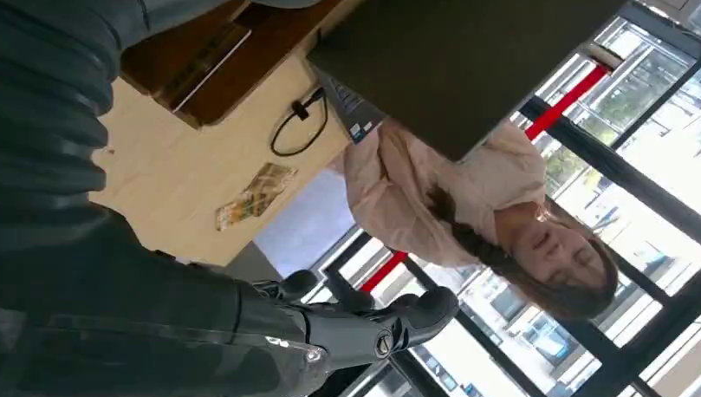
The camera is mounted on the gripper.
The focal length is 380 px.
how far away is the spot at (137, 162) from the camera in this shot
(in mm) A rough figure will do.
~382 millimetres
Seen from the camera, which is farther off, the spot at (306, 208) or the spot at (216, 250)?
the spot at (306, 208)
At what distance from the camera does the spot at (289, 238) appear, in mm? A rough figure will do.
~2655 millimetres
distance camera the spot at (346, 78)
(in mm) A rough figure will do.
~371 millimetres
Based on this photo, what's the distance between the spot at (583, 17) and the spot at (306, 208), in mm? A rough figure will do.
~2272 millimetres
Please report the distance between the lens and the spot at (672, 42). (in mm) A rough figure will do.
~3139 millimetres
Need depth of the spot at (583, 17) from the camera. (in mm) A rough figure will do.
~280 millimetres
